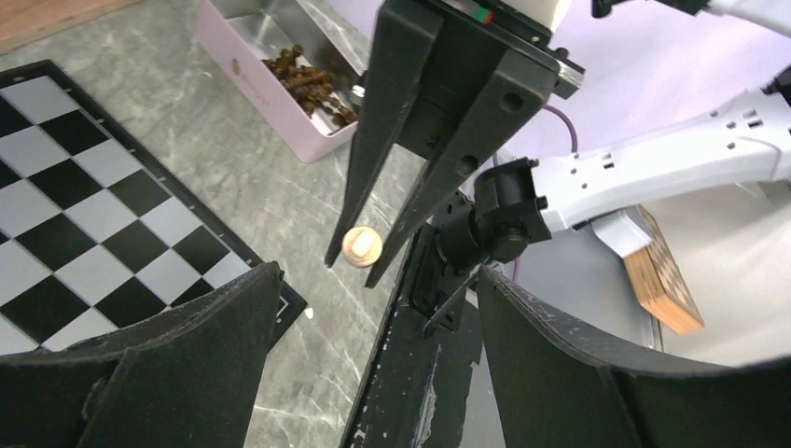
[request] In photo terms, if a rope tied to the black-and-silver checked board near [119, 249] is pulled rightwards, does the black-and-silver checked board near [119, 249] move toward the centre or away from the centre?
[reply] toward the centre
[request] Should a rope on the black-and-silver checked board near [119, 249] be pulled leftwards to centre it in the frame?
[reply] no
